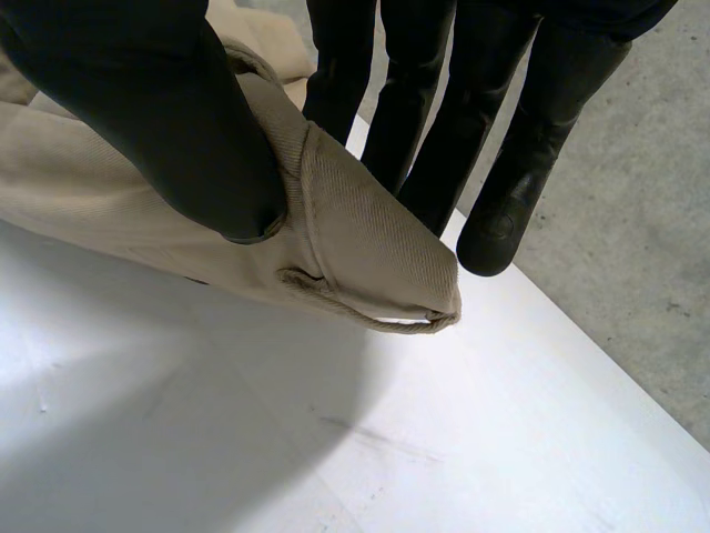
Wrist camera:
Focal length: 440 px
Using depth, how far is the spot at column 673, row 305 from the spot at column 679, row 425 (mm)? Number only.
166
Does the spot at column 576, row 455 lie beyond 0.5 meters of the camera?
Nope
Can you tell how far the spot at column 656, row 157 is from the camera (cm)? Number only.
55.4
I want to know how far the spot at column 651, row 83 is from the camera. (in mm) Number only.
544
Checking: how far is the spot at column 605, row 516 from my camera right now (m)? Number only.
0.307
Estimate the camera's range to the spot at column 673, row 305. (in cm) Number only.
57.2
